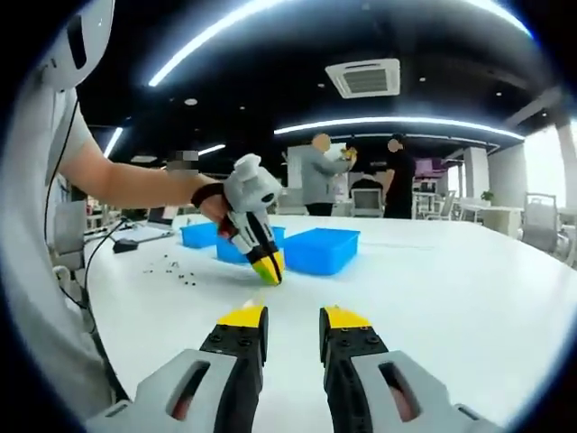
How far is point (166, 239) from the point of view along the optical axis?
607 mm

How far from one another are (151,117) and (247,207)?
13.451 feet

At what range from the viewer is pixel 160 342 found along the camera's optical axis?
0.131 m

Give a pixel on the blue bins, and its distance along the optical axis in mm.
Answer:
[320,248], 325 mm

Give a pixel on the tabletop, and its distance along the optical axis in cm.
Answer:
(433, 298), 19.9 cm

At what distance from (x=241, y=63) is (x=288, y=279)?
104.97 inches

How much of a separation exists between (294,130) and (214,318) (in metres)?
4.423

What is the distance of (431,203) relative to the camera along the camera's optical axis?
274.5 cm

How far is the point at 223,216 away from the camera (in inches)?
11.66

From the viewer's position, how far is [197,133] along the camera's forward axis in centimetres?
386.4

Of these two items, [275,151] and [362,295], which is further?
[275,151]

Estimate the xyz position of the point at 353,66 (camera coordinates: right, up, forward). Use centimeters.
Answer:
(72.5, 180.0, 164.5)

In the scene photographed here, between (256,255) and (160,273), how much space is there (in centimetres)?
22.1

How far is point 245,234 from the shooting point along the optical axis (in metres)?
0.278

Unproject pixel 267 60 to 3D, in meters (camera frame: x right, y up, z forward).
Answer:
(-0.323, 1.991, 1.794)

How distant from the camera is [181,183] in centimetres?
28.7

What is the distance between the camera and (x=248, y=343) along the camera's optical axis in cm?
6.4

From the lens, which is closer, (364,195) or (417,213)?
(364,195)
